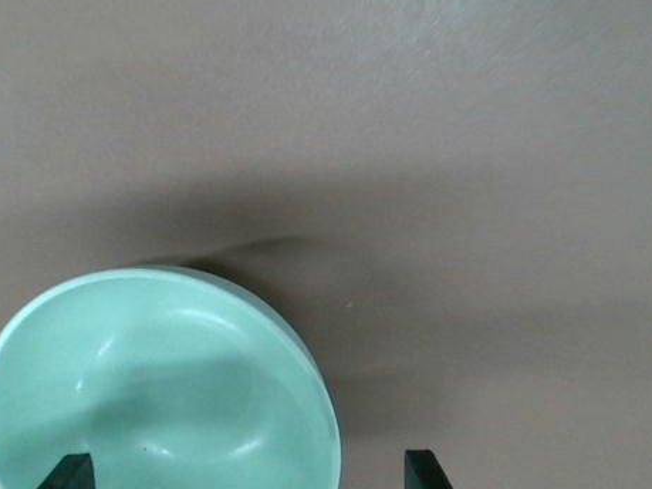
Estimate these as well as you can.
Q1. What's the camera's distance to the spot at [242, 120] in centimetres? Digits only.
A1. 21.3

Q2. What's the depth to the spot at [236, 206] in centimetres? Digits only.
A2. 22.1

Q3. What is the depth value of the spot at [17, 364] in centimetres? Digits only.
A3. 19.5

Q4. So how far away from us is the spot at [597, 44] in this picture in centimetres? Digits only.
A4. 20.1

Q5. How far off is the spot at [379, 331] from whoever took this picture in centimetres? Digits only.
A5. 22.9

